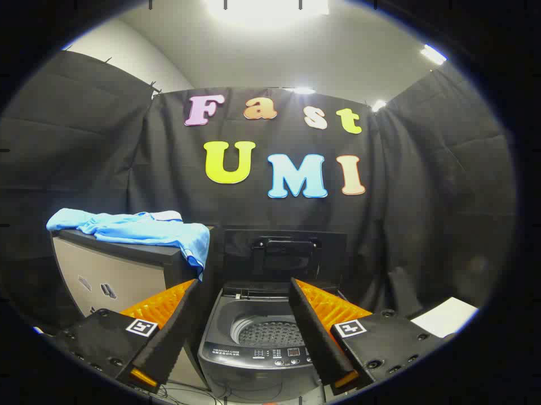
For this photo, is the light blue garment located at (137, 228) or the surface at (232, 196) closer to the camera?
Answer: light blue garment located at (137, 228)
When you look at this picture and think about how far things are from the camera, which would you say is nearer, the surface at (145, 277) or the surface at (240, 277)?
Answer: surface at (145, 277)
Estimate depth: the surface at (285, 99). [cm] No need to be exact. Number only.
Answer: 118
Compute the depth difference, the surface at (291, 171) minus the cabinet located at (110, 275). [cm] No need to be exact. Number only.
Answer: 87
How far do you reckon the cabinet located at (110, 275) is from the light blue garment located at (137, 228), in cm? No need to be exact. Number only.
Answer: 13
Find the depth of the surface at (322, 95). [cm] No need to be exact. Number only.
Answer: 125
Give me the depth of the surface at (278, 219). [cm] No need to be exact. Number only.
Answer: 105
